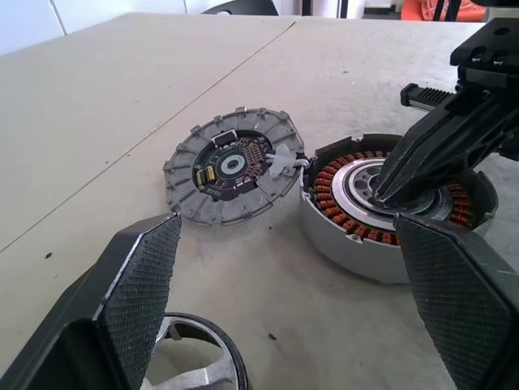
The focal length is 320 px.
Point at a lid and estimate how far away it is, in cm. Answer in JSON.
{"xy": [222, 182], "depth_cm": 19.0}
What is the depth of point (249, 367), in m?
0.126
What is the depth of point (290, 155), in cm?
17.7
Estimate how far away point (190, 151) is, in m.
0.209
